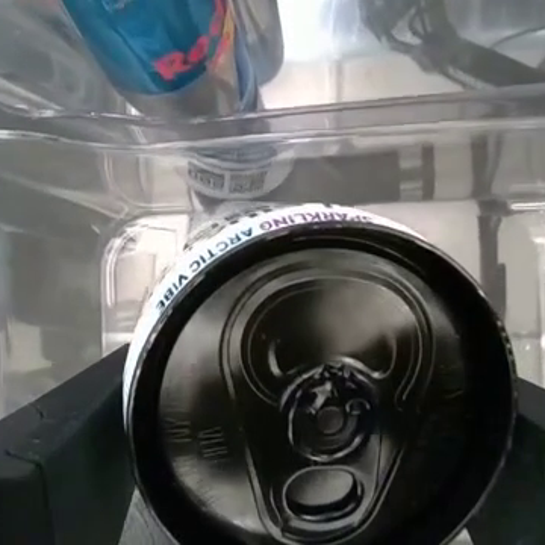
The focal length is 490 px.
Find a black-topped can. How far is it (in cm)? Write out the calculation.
Position in the image: (321, 368)
Endpoints: (126, 374), (513, 374)
Size in pixels = 513 - 126 = 387 px
Physical size ≈ 5.5 cm
Distance from the camera = focal length × physical size / size in pixels = 490 × 5.5 / 387 = 7.0 cm
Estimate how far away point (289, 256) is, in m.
0.067
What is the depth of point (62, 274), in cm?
24.7
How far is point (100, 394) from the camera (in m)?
0.077
